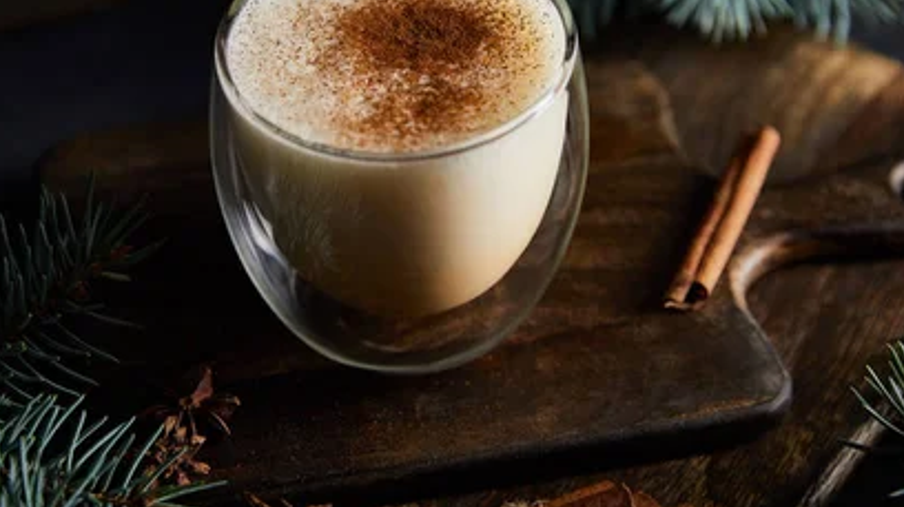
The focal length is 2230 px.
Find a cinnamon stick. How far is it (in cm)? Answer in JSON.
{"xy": [723, 220], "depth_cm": 55.3}
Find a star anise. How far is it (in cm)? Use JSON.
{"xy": [189, 426], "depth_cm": 50.6}
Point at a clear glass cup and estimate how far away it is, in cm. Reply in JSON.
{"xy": [393, 222], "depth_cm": 49.6}
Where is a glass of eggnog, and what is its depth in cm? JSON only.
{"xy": [397, 142], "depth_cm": 48.1}
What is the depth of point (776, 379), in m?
0.51
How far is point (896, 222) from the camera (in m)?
0.56
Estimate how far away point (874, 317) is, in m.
0.54
